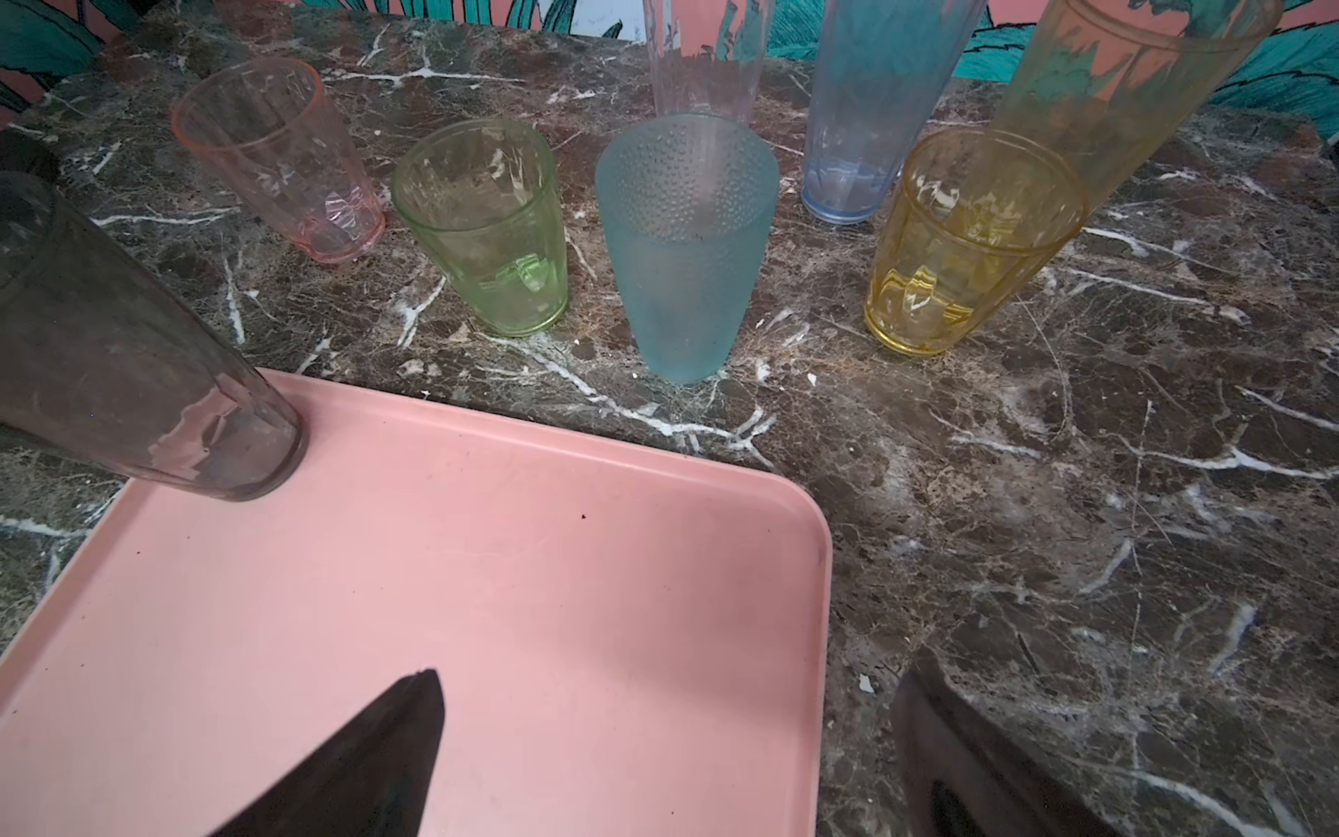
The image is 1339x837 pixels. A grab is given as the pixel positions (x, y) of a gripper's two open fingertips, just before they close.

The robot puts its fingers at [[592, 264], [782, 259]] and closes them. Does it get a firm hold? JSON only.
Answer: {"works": true}

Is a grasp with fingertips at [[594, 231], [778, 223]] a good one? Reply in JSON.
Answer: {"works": true}

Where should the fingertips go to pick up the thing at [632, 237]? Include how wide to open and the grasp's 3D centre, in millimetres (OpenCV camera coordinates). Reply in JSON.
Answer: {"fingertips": [[593, 232], [780, 232]], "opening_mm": 90, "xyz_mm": [11, -91, 228]}

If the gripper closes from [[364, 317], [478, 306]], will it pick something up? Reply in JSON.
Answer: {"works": false, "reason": "misses"}

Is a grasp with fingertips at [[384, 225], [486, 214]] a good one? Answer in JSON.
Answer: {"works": true}

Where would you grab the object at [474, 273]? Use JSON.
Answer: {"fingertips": [[414, 264], [576, 232]]}

